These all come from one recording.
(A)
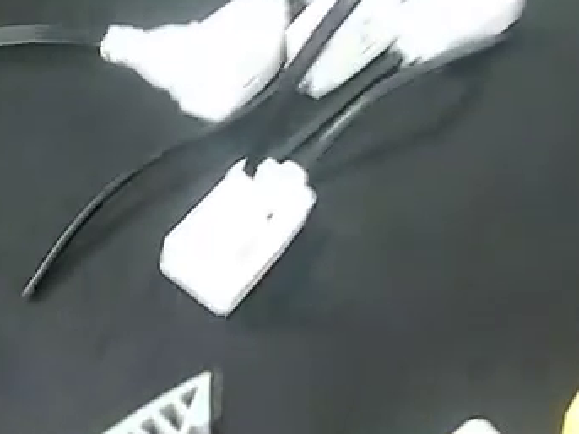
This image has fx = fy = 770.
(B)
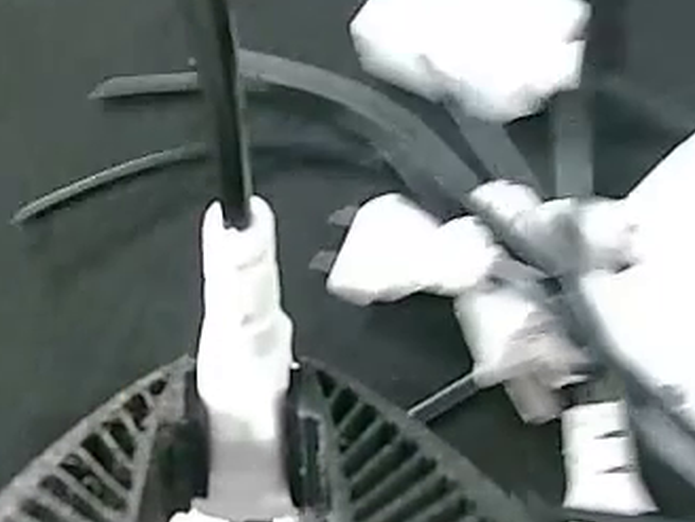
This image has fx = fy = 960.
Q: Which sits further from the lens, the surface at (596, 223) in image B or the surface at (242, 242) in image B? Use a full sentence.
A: Comparing how far the surface at (242, 242) in image B and the surface at (596, 223) in image B are from the camera, the farther is the surface at (596, 223) in image B.
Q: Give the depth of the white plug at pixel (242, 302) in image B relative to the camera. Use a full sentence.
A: The white plug at pixel (242, 302) in image B sits 0.122 m from the camera.
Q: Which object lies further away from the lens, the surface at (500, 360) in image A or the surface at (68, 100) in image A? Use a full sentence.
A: Comparing the surface at (68, 100) in image A and the surface at (500, 360) in image A, the more distant object is the surface at (68, 100) in image A.
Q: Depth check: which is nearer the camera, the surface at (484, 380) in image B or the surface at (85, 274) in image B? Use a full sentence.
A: For the surface at (484, 380) in image B versus the surface at (85, 274) in image B, closer to the camera is the surface at (484, 380) in image B.
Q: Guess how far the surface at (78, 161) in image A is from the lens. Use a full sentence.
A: The surface at (78, 161) in image A lies at roughly 0.283 m from the camera.
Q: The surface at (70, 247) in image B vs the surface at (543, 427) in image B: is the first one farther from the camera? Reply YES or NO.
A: YES
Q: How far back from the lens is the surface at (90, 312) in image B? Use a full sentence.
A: Along the camera's viewing axis, the surface at (90, 312) in image B is 0.263 m out.
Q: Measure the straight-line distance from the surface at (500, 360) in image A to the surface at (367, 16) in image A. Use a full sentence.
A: The distance from the surface at (500, 360) in image A to the surface at (367, 16) in image A is 0.141 m.
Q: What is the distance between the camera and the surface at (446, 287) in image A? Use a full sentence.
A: Along the camera's viewing axis, the surface at (446, 287) in image A is 0.264 m out.
